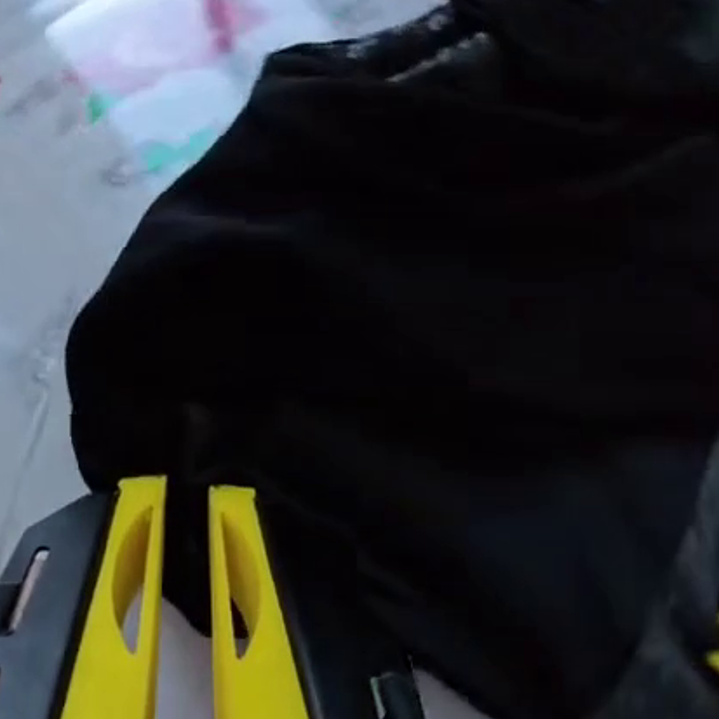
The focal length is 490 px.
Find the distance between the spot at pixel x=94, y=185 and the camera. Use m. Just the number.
0.252
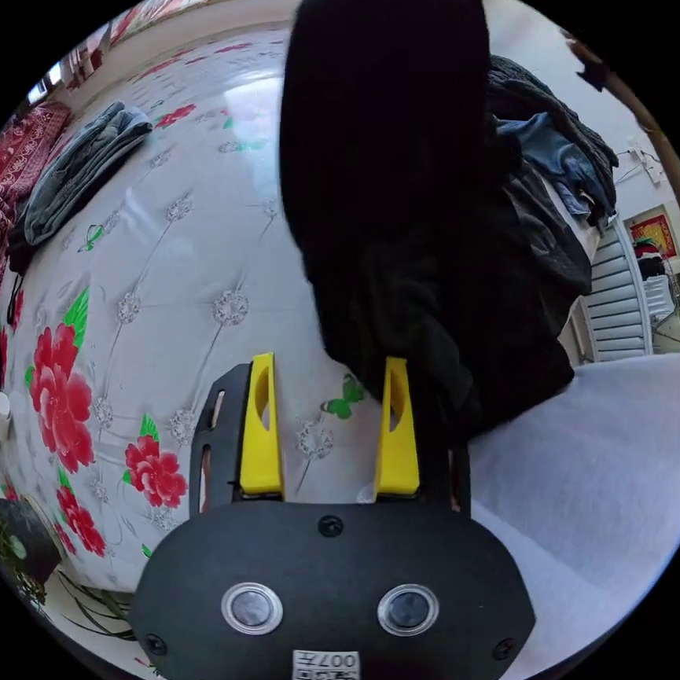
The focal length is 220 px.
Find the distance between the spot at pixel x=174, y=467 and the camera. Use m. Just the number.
0.157
